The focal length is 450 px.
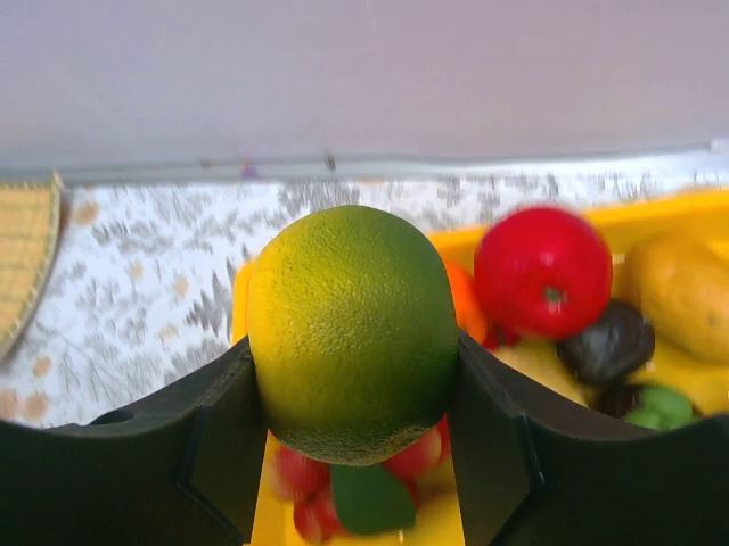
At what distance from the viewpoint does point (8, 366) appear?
0.45 meters

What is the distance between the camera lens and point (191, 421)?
74 mm

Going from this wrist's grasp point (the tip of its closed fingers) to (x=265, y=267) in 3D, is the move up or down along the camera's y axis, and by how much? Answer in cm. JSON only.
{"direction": "up", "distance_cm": 2.2}

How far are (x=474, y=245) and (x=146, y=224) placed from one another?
1.106 ft

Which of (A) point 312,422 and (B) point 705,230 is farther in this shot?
(B) point 705,230

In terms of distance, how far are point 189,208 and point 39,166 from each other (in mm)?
221

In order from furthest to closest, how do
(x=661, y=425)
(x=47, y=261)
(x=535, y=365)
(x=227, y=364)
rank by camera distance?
(x=47, y=261)
(x=535, y=365)
(x=661, y=425)
(x=227, y=364)

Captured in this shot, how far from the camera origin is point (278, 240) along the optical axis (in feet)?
0.40

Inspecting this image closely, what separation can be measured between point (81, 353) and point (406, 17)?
1.350 feet

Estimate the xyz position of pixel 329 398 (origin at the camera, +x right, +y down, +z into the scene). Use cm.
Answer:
(-0.8, 2.8, 10.5)

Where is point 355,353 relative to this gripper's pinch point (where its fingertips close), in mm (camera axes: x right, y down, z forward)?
(-1, -2, -44)

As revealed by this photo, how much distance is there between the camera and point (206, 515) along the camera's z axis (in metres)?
0.08

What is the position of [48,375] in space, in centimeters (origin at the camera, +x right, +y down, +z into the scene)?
(-30.9, 9.6, 43.2)

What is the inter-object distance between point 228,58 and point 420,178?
7.03 inches

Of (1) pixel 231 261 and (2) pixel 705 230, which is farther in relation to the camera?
(1) pixel 231 261

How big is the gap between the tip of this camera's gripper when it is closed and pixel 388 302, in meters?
0.04

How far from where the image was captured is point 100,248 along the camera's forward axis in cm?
46.2

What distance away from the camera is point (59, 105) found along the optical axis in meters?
0.40

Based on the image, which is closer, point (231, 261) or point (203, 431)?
point (203, 431)

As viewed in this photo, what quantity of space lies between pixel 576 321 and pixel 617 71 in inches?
6.72

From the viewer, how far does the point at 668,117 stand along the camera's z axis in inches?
12.63

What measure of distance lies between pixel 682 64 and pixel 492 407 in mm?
299

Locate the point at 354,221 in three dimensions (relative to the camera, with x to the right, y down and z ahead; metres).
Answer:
(-0.003, -0.015, 0.119)

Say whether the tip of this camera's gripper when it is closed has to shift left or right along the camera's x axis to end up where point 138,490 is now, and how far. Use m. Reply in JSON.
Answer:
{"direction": "left", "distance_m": 0.028}

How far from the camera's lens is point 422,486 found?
29.1 centimetres

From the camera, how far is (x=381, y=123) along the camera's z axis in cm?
37.3

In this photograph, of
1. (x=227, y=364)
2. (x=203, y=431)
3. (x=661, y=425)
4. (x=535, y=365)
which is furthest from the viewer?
(x=535, y=365)
